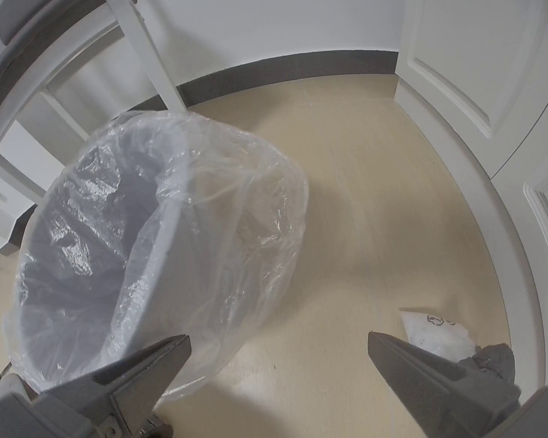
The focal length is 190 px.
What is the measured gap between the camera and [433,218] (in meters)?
0.300

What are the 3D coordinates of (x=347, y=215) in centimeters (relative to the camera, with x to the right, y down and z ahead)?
(13.0, -0.8, 33.3)

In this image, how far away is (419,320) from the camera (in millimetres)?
201

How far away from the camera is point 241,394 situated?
216 millimetres

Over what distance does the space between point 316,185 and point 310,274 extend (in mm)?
176

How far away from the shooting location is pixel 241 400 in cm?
21.1

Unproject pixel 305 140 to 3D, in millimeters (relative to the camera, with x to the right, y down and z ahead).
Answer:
(73, -187, 446)

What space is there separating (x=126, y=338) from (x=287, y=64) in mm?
794

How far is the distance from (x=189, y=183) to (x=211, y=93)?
727mm

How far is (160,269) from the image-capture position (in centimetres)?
6.8

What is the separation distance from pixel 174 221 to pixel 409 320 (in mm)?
301

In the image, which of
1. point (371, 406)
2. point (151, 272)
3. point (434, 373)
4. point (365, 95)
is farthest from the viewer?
point (365, 95)

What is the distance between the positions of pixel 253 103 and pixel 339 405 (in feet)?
2.499

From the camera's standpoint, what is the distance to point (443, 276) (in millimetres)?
249

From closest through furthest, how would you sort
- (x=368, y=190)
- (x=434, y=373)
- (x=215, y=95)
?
(x=434, y=373) < (x=368, y=190) < (x=215, y=95)

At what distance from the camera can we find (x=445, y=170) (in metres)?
0.346

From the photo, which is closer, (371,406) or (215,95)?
(371,406)

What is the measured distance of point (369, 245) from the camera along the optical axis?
300mm

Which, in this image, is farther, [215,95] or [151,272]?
[215,95]

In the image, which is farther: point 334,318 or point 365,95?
point 365,95

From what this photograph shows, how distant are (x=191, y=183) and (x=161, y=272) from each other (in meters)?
0.046

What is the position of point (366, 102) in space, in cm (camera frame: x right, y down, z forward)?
(26.9, -34.9, 50.1)

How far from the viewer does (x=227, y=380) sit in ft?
0.752
